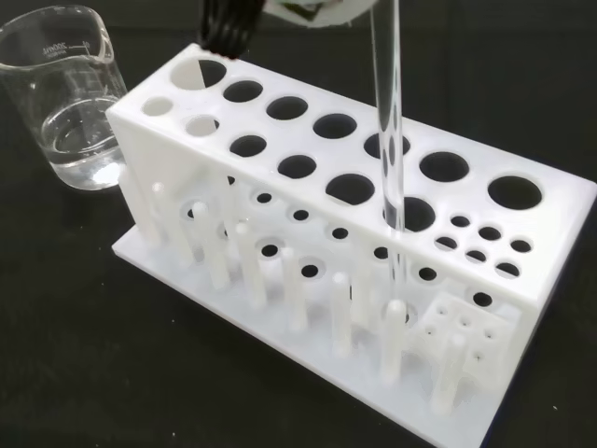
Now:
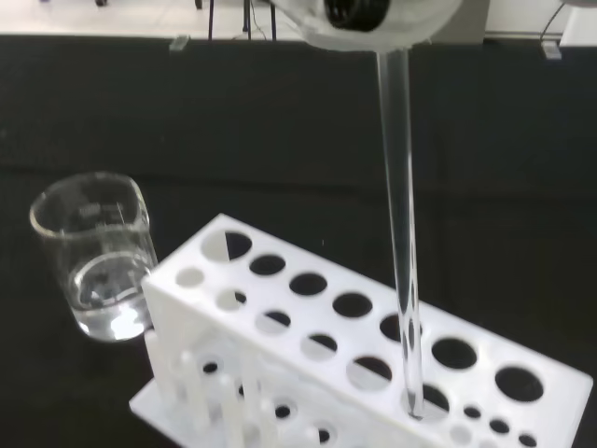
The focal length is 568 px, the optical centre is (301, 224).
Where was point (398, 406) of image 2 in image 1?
[378, 218]
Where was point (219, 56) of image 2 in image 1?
out of view
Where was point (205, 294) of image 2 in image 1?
[175, 122]
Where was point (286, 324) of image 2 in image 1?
[262, 147]
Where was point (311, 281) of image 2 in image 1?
[291, 106]
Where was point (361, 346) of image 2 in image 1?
[342, 165]
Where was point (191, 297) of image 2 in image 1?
[159, 125]
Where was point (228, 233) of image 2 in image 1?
[201, 62]
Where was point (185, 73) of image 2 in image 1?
out of view
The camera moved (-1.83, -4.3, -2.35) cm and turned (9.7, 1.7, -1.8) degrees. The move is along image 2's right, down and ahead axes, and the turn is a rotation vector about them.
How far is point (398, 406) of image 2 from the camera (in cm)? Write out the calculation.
In image 1: (378, 218)
Lens distortion: small
Corrected for the turn = (378, 218) rotated by (-9.7, -1.7, 1.8) degrees = (360, 317)
Shift in y = 317 - 406 = -89 px
Pixels from centre = 317 - 224 = 93 px
Depth = (focal length · move down - pixels from centre · move ahead) / shift = (568 · (-4.3) - 93 · (-2.35)) / (-89) = (-2442.4 - (-218.55)) / (-89) = -2223.85 / (-89) = 25.0 cm
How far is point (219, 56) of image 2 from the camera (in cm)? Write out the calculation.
In image 1: out of view, so can't triangulate
Depth ≈ 76.5 cm
